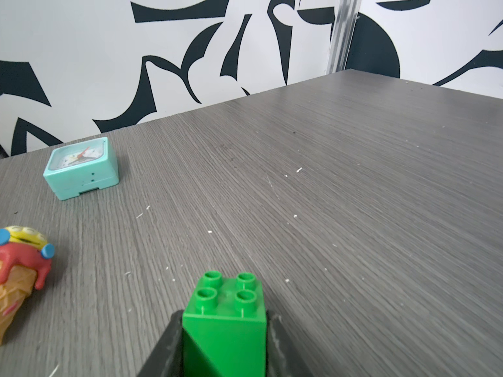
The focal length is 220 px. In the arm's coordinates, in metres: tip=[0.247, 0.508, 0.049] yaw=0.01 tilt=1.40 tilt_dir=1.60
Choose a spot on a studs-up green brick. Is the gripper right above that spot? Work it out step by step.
Studs-up green brick: pixel (223, 321)
Where the gripper would land: (229, 320)
Error right in the picture ≈ -0.001 m
Error up in the picture ≈ -0.008 m
Picture right, in the arm's axes = (cos(yaw), sin(yaw)) = (cos(0.01), sin(0.01)) = (1.000, 0.010)
Picture up, in the arm's axes = (-sin(yaw), cos(yaw)) = (-0.010, 1.000)
Move = error right · picture right + error up · picture up = -0.001 · (1.000, 0.010) + (-0.008) · (-0.010, 1.000) = (-0.001, -0.008) m
Goal = tip + move = (0.247, 0.508) + (-0.001, -0.008) = (0.246, 0.500) m
Length of the move = √((-0.001)² + (-0.008)²) = 0.008 m
Lined up (within 0.02 m)? 0.008 < 0.02, so yes
